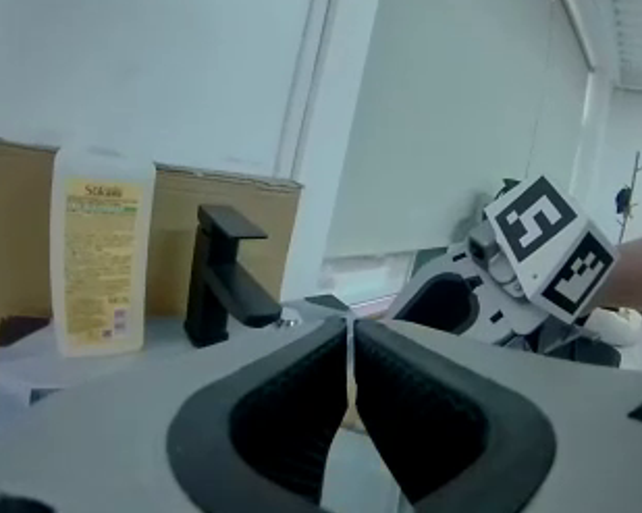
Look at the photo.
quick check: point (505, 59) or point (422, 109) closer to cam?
Point (422, 109).
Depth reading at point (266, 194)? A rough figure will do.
Approx. 19 in.
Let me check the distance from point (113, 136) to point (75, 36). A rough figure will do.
Approx. 5 in.
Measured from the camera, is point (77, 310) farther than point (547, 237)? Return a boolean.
True
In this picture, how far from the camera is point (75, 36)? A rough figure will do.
Approx. 11 in.
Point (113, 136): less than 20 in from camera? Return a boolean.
True
